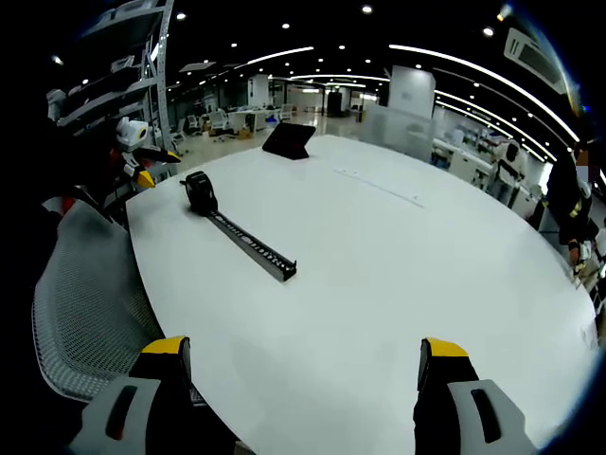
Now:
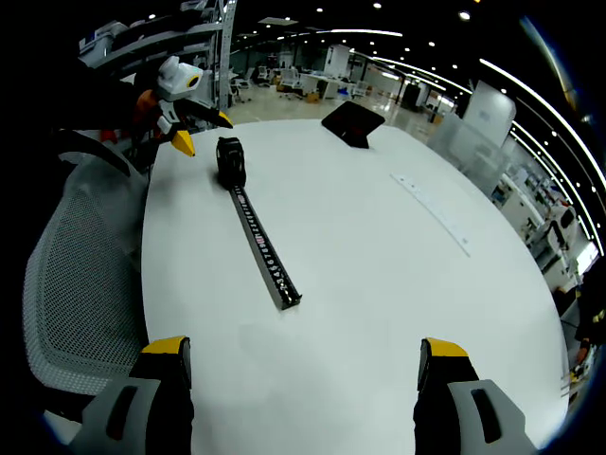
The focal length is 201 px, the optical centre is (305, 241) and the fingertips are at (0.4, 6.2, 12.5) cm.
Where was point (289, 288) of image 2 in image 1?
[283, 262]
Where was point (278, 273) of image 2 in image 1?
[271, 255]
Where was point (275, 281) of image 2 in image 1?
[271, 261]
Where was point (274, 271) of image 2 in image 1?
[267, 255]
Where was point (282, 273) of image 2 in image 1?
[274, 254]
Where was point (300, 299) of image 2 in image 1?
[295, 266]
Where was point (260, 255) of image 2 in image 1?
[252, 249]
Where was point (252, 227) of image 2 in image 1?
[236, 234]
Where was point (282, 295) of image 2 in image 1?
[281, 269]
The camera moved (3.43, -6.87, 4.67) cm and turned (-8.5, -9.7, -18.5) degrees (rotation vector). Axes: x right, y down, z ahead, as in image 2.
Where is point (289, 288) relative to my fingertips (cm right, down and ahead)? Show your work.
Same point in image 1: (283, 262)
Lens distortion: small
With the camera's turn undone = (283, 262) rotated by (8.5, 9.7, 18.5) degrees = (316, 230)
Shift in y = 230 − 288 = -58 px
Pixels from centre = 230 − 241 = -11 px
Depth = (focal length × move down − pixels from centre × move ahead) ÷ shift = (201 × (-6.87) − (-11) × 4.67) ÷ (-58) = (-1380.87 − (-51.37)) ÷ (-58) = -1329.5 ÷ (-58) = 22.9 cm
Right of the camera ≈ -1.9 cm
Down from the camera ≈ 5.5 cm
From the fingertips = (right, down, depth) − fingertips = (-1.9, 5.5, 22.9) − (0.4, 6.2, 12.5) = (-2.3, -0.7, 10.4) cm
Between the fingers? no
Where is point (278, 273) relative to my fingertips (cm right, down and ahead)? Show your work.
Same point in image 1: (271, 255)
Lens distortion: small
With the camera's turn undone = (271, 255) rotated by (8.5, 9.7, 18.5) degrees = (307, 220)
Shift in y = 220 − 273 = -53 px
Pixels from centre = 220 − 241 = -21 px
Depth = (focal length × move down − pixels from centre × move ahead) ÷ shift = (201 × (-6.87) − (-21) × 4.67) ÷ (-53) = (-1380.87 − (-98.07)) ÷ (-53) = -1282.8 ÷ (-53) = 24.2 cm
Right of the camera = (x − centre x) × depth ÷ focal length = (278 − 305) × 24.2 ÷ 201 = -3.3 cm
Down from the camera = (y − centre y) × depth ÷ focal length = (273 − 241) × 24.2 ÷ 201 = 3.9 cm
From the fingertips = (right, down, depth) − fingertips = (-3.3, 3.9, 24.2) − (0.4, 6.2, 12.5) = (-3.7, -2.3, 11.7) cm
Between the fingers? no
